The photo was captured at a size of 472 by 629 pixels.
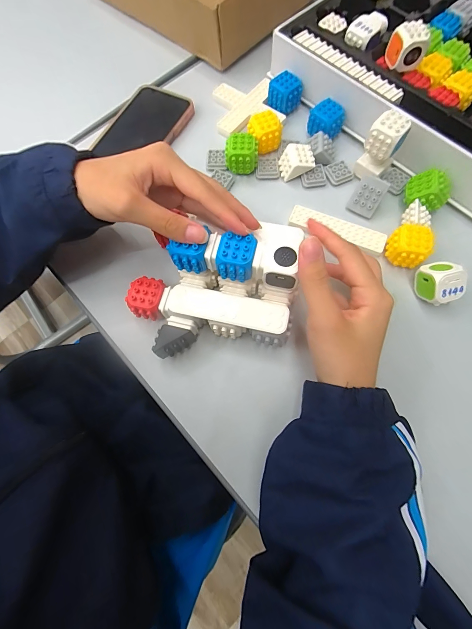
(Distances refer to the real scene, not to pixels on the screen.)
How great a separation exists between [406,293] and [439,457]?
154 millimetres

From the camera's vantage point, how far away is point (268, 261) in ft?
0.779

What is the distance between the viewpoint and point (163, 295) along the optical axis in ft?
0.916

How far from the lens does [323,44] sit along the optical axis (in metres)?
0.345

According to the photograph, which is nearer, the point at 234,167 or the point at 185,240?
the point at 185,240

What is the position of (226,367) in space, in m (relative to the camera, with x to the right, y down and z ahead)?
(-0.009, 0.052, 0.289)

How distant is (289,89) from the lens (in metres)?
0.355

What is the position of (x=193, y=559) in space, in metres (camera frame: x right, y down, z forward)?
(-0.050, 0.289, 0.349)

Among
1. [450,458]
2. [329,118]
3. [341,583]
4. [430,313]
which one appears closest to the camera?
[341,583]

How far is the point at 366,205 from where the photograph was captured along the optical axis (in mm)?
321

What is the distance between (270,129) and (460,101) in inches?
8.53

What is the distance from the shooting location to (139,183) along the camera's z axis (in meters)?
0.223

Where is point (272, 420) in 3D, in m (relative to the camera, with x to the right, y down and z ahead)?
(0.034, 0.098, 0.274)

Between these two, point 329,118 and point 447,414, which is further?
point 329,118

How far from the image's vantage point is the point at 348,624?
17.6 cm

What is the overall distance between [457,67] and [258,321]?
0.390m

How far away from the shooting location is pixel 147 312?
0.910 feet

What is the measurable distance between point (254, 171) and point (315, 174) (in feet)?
0.235

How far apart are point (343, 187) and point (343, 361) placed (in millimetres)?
235

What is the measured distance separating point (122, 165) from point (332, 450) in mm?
256

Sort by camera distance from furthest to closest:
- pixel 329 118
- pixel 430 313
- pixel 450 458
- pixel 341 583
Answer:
1. pixel 329 118
2. pixel 430 313
3. pixel 450 458
4. pixel 341 583

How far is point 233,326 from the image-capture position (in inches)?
10.38
